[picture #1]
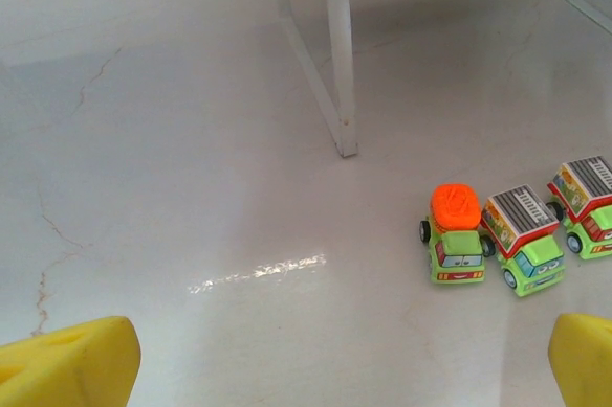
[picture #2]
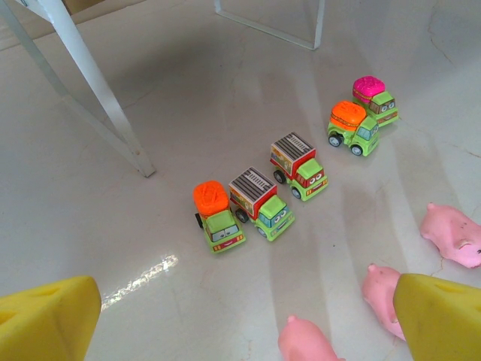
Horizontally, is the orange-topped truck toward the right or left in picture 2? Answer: right
